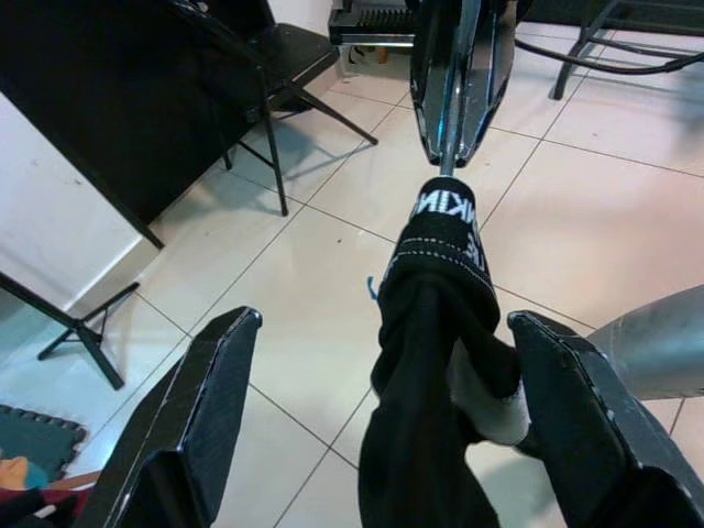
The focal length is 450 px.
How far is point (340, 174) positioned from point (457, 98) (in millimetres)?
1317

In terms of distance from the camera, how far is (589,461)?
0.246ft

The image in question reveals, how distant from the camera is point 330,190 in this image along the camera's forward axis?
1403 millimetres

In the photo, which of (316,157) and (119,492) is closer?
(119,492)

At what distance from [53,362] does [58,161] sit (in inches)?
21.68

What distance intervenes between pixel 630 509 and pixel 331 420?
3.286ft

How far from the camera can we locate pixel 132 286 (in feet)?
4.24

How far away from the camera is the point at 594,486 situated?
7.3 cm

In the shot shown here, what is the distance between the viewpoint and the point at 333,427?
1.00 m

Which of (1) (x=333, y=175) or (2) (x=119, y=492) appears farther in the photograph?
(1) (x=333, y=175)

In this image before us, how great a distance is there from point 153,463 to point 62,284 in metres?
1.36

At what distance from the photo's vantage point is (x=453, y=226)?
15.2 centimetres

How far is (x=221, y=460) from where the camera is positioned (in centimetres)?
8.1

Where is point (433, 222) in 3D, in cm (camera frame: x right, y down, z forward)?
(2.6, -1.3, 15.1)

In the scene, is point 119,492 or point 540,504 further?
point 540,504

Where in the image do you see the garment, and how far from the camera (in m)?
[428,329], 0.128 m

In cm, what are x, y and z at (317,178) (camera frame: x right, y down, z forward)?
(-12.7, -26.8, 144.5)

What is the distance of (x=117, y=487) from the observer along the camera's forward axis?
61 mm
